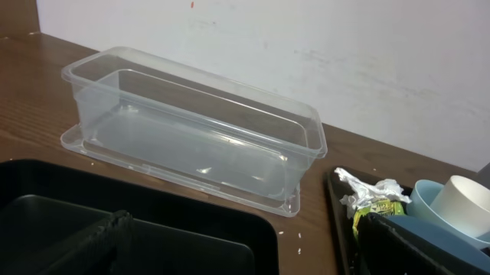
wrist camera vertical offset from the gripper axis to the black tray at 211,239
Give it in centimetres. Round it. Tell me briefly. It's 14 centimeters down.
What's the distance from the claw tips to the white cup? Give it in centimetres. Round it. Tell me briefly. roughly 38 centimeters
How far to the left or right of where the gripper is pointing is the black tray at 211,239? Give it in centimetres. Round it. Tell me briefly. Around 4 centimeters left.
